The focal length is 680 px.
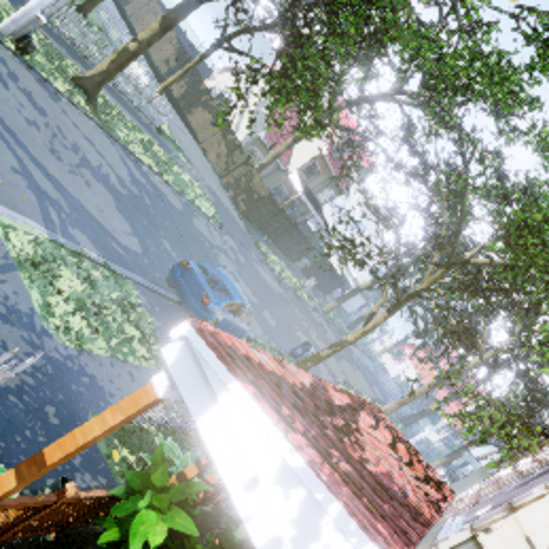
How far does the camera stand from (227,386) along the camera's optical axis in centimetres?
438

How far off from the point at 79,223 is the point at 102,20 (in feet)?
73.8

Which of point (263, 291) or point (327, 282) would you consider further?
point (327, 282)

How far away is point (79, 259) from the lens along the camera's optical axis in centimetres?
1403

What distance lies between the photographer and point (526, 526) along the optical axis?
3.64 meters

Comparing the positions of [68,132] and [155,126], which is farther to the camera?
[155,126]

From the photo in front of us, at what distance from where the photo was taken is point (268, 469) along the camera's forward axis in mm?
4176

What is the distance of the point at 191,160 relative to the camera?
3627 centimetres

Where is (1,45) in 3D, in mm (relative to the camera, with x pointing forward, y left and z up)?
(17836, 6935, 5719)

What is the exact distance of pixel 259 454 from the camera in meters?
4.21

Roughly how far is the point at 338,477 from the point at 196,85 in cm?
4283

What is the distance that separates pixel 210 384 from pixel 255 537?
3.32 feet

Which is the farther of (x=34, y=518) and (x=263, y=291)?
(x=263, y=291)

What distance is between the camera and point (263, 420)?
425 cm

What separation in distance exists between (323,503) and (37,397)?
6.37 meters

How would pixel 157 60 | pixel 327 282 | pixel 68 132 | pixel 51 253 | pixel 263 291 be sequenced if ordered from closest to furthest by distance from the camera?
pixel 51 253 → pixel 68 132 → pixel 263 291 → pixel 157 60 → pixel 327 282

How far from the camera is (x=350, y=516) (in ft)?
12.9

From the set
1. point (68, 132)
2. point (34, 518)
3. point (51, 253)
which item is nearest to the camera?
point (34, 518)

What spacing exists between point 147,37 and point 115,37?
15.0 meters

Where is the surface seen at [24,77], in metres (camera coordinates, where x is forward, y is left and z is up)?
(17.96, 6.41, 4.97)

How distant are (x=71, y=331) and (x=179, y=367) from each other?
24.4 feet

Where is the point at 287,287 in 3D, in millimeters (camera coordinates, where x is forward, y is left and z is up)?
(42013, -790, -956)

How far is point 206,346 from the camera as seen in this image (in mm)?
4495
